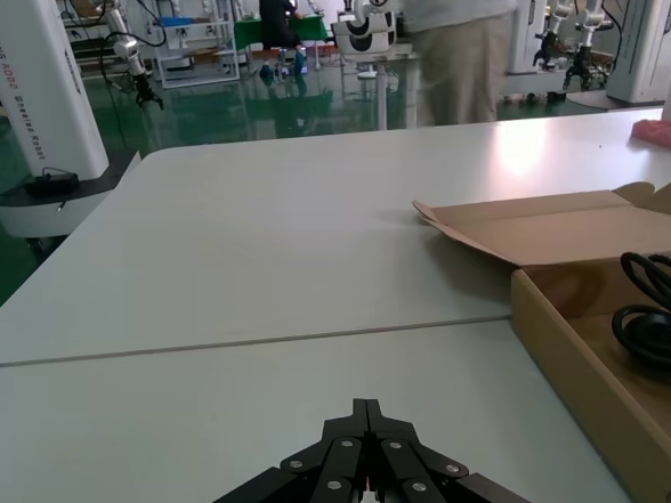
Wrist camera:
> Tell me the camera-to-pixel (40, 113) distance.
1.78 m
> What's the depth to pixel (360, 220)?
0.54 m
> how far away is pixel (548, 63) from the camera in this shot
3.55 m
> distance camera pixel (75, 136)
1.85 m
